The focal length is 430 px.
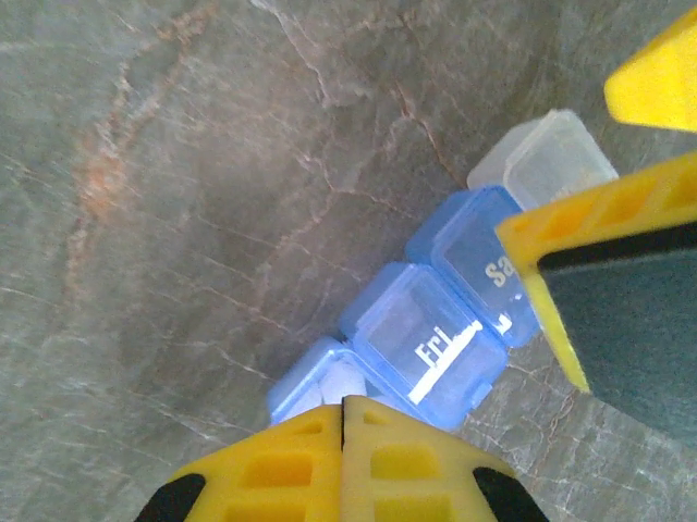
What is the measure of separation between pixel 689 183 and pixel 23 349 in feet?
0.460

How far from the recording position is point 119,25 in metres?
0.103

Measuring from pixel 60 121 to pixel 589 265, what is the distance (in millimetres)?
116

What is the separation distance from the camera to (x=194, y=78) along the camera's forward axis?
0.108m

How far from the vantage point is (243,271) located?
0.116 meters

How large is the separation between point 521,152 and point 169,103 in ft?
0.304

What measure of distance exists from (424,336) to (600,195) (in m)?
0.051

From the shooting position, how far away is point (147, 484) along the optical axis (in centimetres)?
11.4

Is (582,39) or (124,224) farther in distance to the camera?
(582,39)

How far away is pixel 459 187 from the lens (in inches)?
5.17

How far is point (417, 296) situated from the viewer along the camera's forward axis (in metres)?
0.107

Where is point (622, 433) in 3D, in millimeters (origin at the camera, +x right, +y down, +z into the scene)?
(105, 64, 159)

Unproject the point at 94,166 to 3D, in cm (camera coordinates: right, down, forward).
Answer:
(-6.1, -2.3, 10.4)

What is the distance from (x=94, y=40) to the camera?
0.102 meters

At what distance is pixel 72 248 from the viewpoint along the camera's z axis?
0.342ft

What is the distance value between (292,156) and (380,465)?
0.082 m

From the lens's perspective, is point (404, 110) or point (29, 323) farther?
point (404, 110)

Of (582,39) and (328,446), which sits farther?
(582,39)

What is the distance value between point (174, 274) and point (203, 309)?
1.2cm

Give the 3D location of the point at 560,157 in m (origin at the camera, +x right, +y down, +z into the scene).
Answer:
(0.058, -0.028, 0.114)

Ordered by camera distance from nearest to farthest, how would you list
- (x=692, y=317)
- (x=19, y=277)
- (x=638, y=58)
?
(x=692, y=317) → (x=19, y=277) → (x=638, y=58)

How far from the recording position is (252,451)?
0.221 feet

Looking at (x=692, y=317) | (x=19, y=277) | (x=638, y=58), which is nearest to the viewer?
(x=692, y=317)
